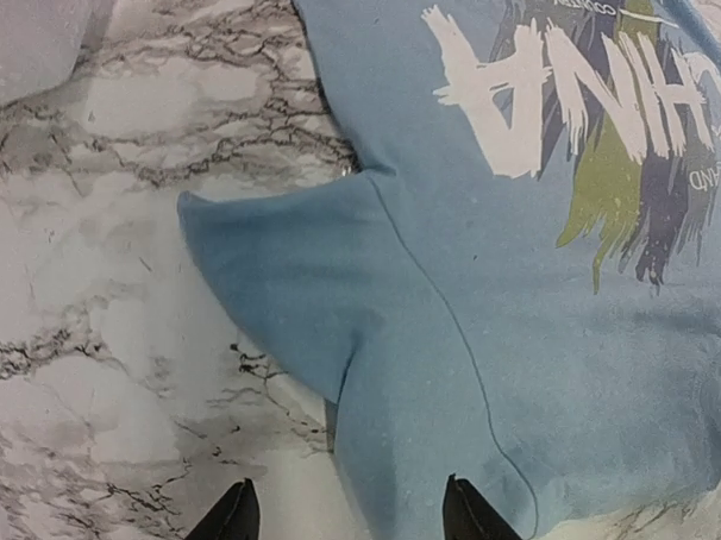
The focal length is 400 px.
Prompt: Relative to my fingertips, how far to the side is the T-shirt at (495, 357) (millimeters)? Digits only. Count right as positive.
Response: 66

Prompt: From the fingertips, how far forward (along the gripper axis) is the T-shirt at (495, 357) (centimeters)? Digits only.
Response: 8.3

